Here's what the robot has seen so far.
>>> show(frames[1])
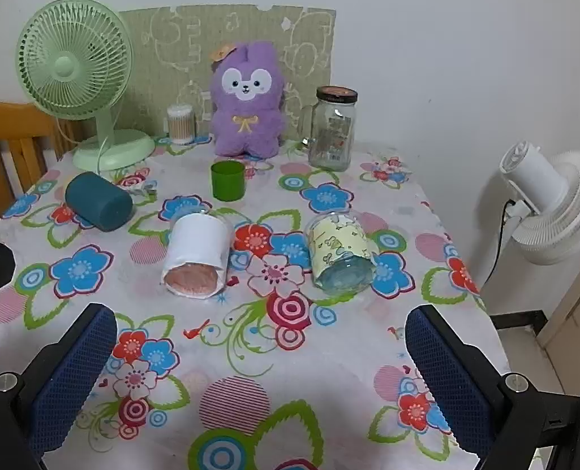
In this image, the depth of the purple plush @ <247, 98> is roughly 590 mm.
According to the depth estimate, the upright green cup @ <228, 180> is 499 mm from the camera.
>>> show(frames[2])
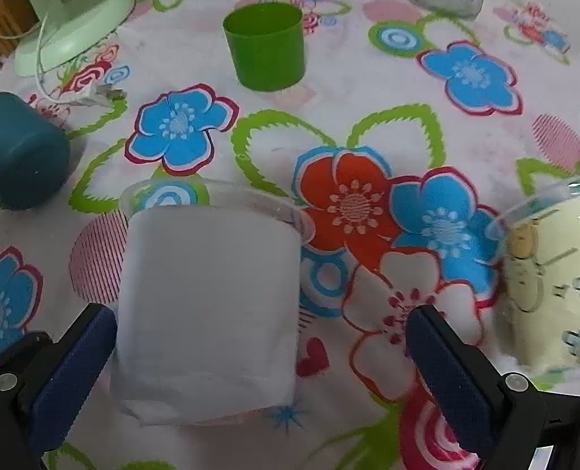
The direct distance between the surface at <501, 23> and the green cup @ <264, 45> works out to 264 mm.
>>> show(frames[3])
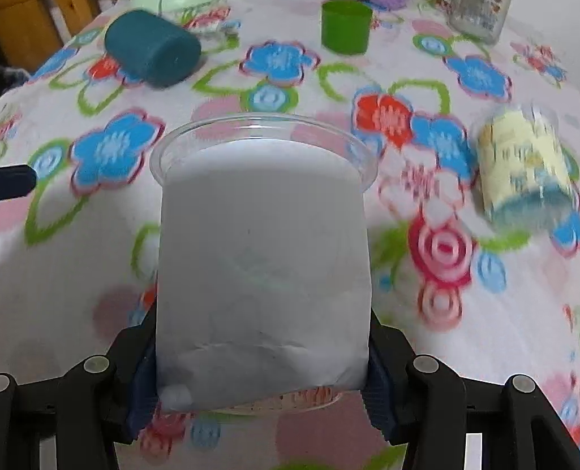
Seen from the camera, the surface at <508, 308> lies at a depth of 187 mm.
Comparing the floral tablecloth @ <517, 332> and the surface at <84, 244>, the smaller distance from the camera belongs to the floral tablecloth @ <517, 332>.
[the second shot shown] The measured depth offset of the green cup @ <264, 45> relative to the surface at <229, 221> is 81 mm.
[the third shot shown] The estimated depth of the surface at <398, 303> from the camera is 192 mm.
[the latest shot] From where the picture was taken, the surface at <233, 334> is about 73 mm away.
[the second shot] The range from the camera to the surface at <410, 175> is 182 mm.
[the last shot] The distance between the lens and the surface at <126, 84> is 299 mm.
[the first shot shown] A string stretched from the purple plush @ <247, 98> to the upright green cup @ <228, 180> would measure 190 mm.
